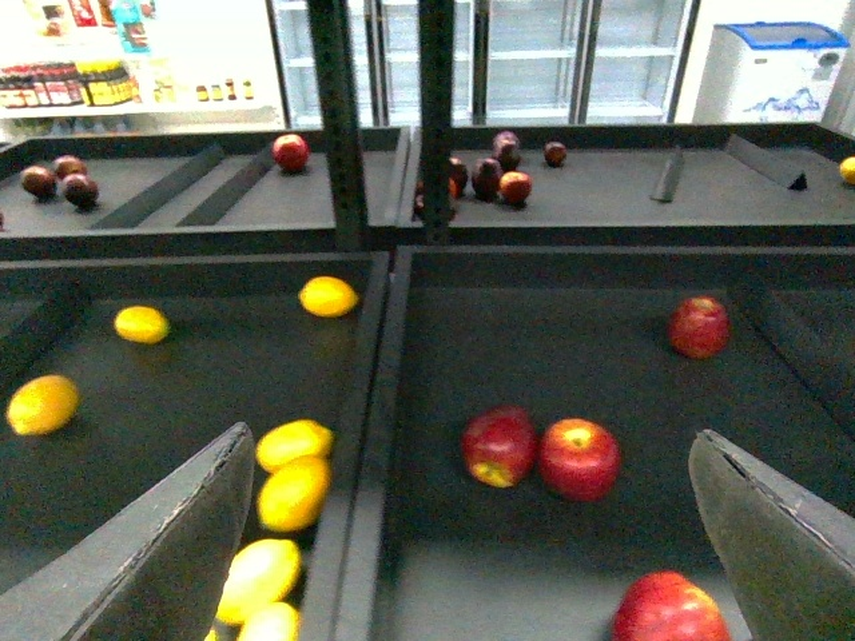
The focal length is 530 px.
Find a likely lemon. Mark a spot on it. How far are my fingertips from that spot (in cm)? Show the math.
Where the fingertips would meet: pixel (469, 446), depth: about 10.0 cm
Likely lemon: pixel (327, 297), depth: about 86.4 cm
Forward = object depth - fingertip depth = 86.4 - 10.0 = 76.4 cm
Right of the fingertips: about -17.0 cm
Down from the fingertips: about -7.1 cm
Straight-line distance = sqrt(forward^2 + right^2 + down^2) = sqrt(76.4^2 + (-17.0)^2 + (-7.1)^2) = 78.6 cm
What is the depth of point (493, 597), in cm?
48.9
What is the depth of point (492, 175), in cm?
126.9
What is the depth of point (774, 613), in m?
0.080
